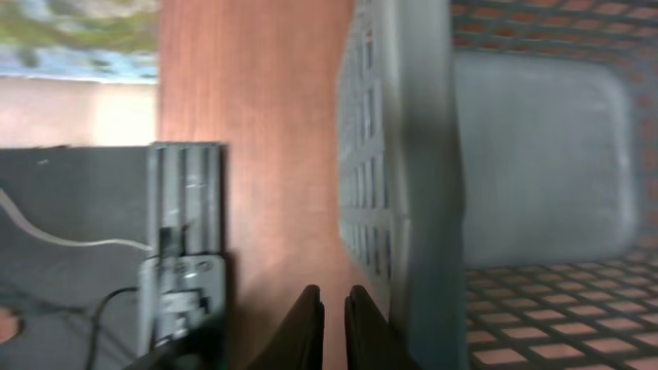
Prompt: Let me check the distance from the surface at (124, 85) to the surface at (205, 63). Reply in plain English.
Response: The real-world distance between the surface at (124, 85) and the surface at (205, 63) is approximately 0.941 metres.

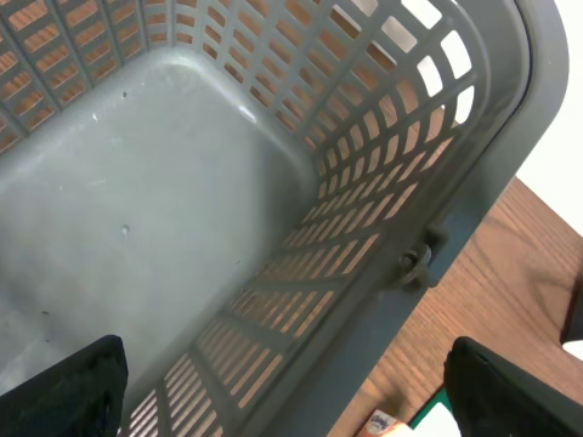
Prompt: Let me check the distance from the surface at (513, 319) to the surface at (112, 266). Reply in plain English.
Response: The real-world distance between the surface at (513, 319) and the surface at (112, 266) is approximately 0.454 metres.

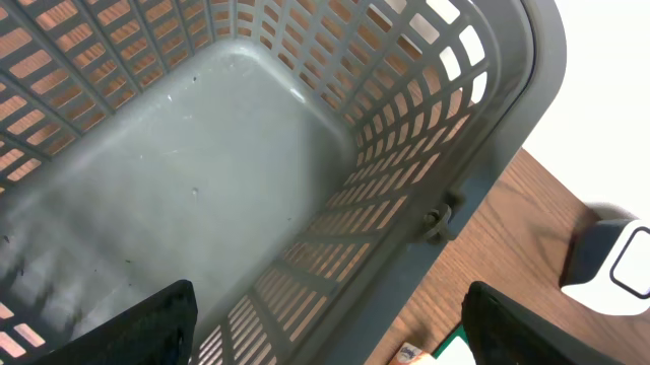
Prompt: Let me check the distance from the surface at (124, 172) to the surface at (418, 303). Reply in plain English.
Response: The real-world distance between the surface at (124, 172) and the surface at (418, 303) is approximately 0.378 metres.

